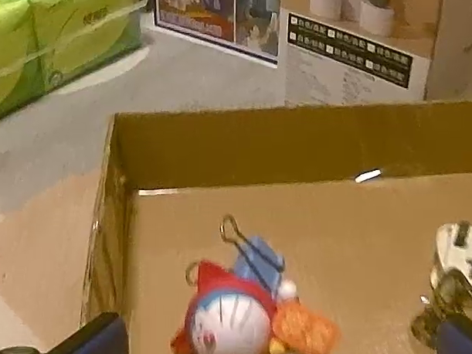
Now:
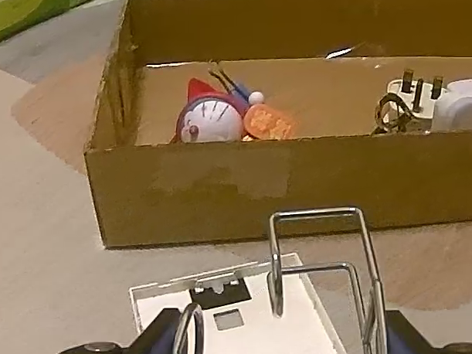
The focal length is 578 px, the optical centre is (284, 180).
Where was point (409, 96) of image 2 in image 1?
[466, 256]
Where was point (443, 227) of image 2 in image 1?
out of view
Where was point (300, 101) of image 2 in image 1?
[330, 251]
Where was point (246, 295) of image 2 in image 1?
out of view
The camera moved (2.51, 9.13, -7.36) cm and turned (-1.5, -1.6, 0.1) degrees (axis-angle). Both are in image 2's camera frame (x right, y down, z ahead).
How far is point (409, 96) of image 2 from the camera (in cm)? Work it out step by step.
Match in image 1: (466, 256)
Lens distortion: too large to triangulate
Estimated depth ≈ 38.3 cm
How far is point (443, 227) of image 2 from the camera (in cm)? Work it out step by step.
Match in image 1: out of view, so can't triangulate
Estimated depth ≈ 31.7 cm
